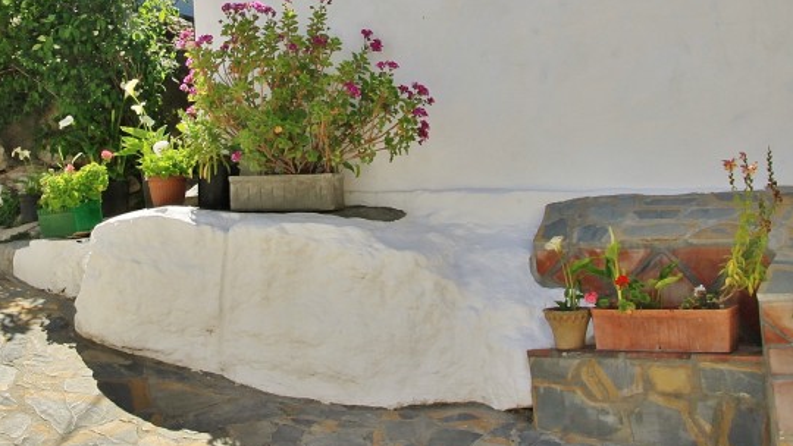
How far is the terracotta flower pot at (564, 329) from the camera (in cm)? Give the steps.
Edge pixels: (543, 316), (591, 316)
Real size ≈ 23.8 cm
Size in the image = 591 − 543 = 48 px
Focal length ≈ 1010 px
Distance from the camera = focal length × real size / size in the image = 1010 × 23.8 / 48 = 500.8 cm
